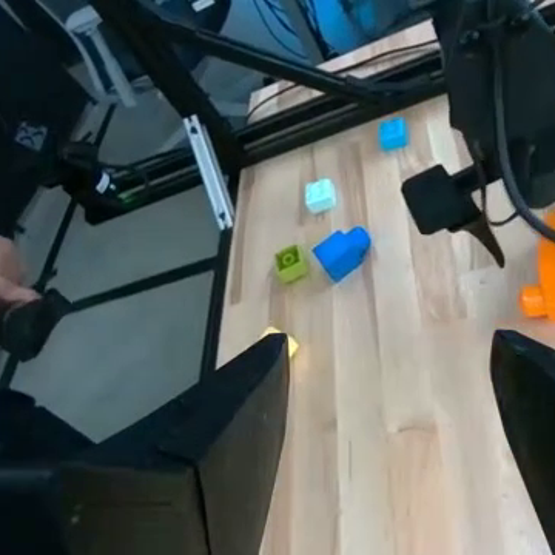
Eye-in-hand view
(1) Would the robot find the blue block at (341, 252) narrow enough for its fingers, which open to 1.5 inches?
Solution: No
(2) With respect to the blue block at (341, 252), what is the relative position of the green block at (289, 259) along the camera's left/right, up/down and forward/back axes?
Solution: Left 2.3 inches, down 0.3 inches, forward 1.5 inches
